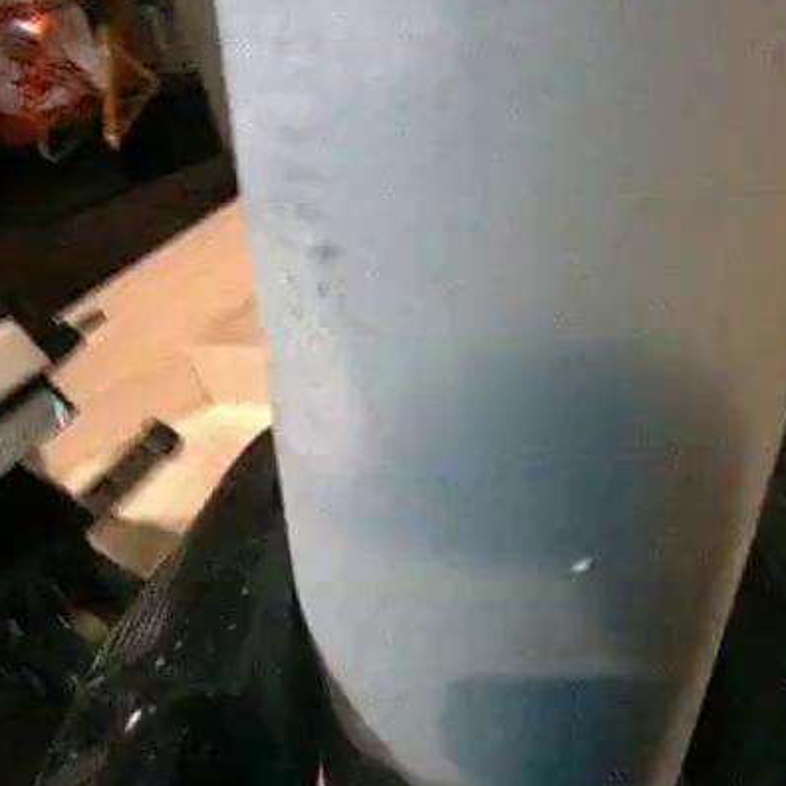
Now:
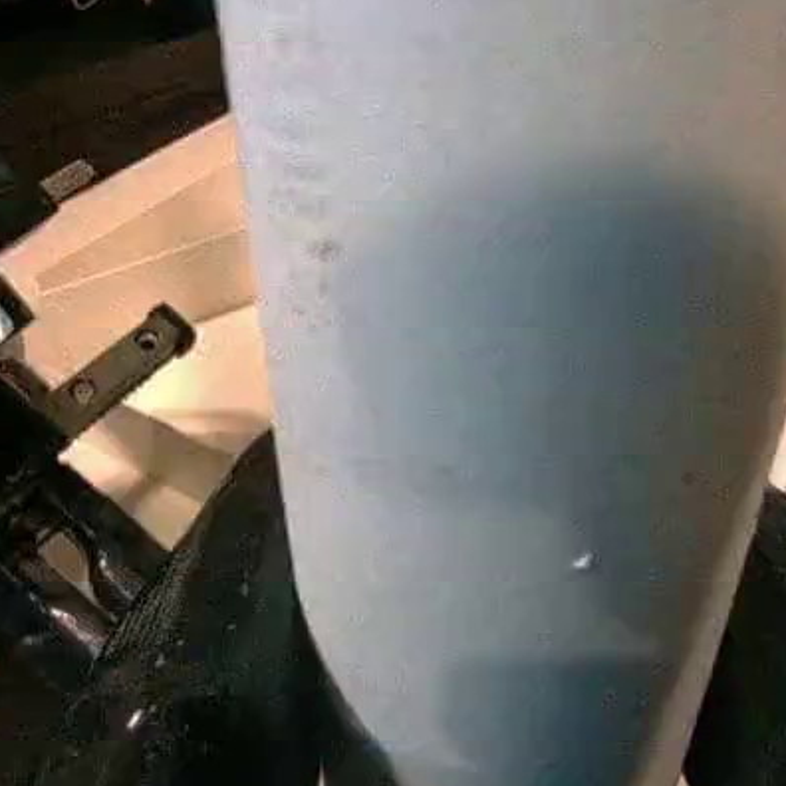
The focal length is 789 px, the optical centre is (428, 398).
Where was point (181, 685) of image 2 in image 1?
on the gripper
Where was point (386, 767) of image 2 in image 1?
on the gripper
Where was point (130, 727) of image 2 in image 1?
on the gripper
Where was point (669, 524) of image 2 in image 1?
on the gripper
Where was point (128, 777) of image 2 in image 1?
on the gripper
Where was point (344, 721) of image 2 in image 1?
on the gripper
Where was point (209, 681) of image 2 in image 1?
on the gripper
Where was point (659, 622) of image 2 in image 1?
on the gripper
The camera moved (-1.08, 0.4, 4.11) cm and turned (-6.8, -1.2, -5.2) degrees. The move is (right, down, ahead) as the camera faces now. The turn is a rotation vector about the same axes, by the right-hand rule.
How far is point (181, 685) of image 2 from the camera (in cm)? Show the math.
Match in image 1: it moves with the camera, so can't triangulate
Depth ≈ 6.0 cm
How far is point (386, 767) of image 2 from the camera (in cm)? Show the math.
Match in image 1: it moves with the camera, so can't triangulate
Depth ≈ 7.3 cm
